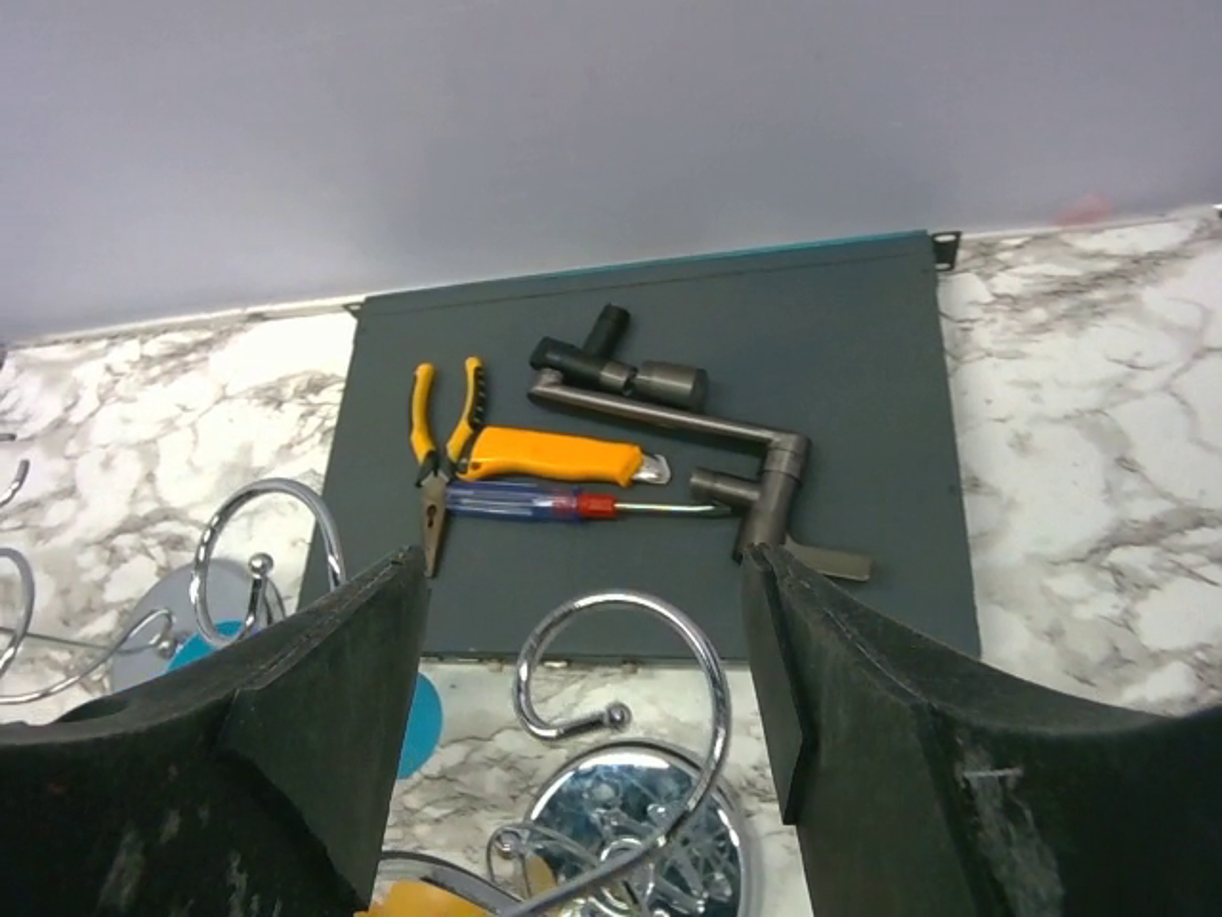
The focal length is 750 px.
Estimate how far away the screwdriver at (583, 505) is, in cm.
50.8
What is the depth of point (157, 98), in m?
0.494
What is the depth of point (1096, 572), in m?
0.441
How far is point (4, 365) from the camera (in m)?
0.790
